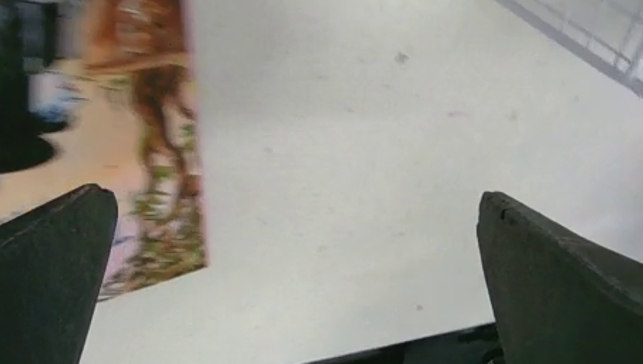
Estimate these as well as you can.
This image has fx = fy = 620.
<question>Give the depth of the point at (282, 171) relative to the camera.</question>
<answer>approximately 27.5 cm</answer>
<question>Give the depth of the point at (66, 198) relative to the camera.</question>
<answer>approximately 12.9 cm</answer>
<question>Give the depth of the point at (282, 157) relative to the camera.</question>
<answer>approximately 26.9 cm</answer>
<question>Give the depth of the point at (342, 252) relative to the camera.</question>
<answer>approximately 33.7 cm</answer>
